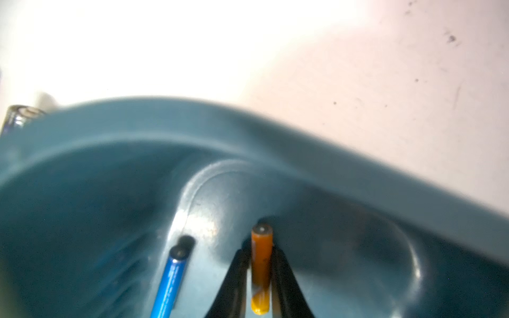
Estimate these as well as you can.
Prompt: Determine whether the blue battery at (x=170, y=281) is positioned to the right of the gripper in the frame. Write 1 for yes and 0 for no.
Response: 0

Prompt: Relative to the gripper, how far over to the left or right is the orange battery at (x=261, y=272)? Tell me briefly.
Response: Maybe 0.1 inches to the right.

